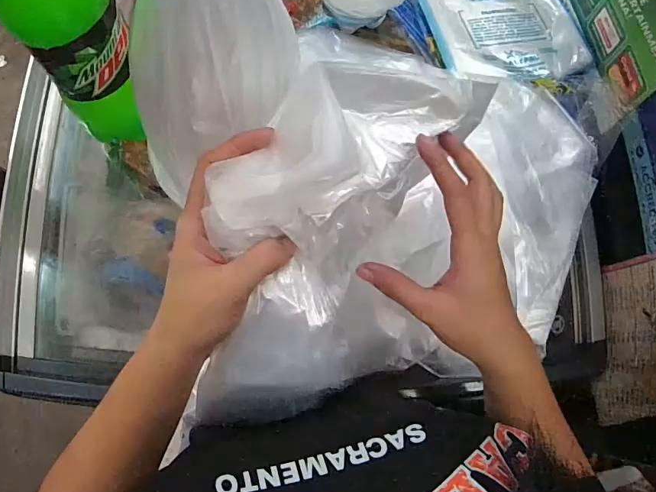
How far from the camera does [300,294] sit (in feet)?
0.840

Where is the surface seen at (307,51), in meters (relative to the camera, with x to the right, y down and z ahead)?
(-0.018, -0.221, 0.504)

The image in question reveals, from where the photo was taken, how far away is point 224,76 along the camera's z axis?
0.734 ft

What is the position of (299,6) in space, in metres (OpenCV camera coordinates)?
(-0.032, -0.364, 0.653)

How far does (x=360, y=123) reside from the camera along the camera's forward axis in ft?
0.883

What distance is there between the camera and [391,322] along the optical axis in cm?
29.8

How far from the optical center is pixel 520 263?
417 mm

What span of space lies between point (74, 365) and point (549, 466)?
1.455 ft

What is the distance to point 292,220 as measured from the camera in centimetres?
24.8

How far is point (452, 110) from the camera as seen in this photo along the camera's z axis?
0.938 feet

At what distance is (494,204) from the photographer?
0.292m

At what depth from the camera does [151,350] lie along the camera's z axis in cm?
24.1

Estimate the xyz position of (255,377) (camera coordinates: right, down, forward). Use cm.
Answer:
(-3.9, 7.5, 25.7)
